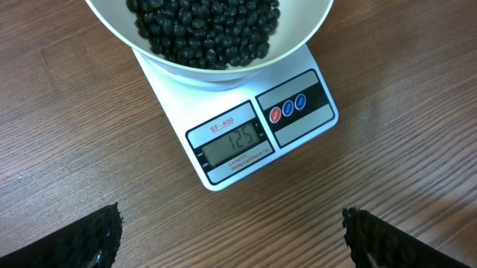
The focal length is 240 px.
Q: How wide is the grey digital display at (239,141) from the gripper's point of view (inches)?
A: Looks like 0.8 inches.
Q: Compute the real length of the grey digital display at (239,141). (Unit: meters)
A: It's about 0.051 meters long.
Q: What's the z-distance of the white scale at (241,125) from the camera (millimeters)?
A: I'd estimate 225 millimeters.
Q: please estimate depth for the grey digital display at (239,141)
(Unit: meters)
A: The camera is 0.225 meters from the grey digital display at (239,141).
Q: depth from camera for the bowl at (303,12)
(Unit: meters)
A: Its depth is about 0.185 meters.
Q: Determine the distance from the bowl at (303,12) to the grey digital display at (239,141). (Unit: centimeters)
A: About 11.9 centimeters apart.
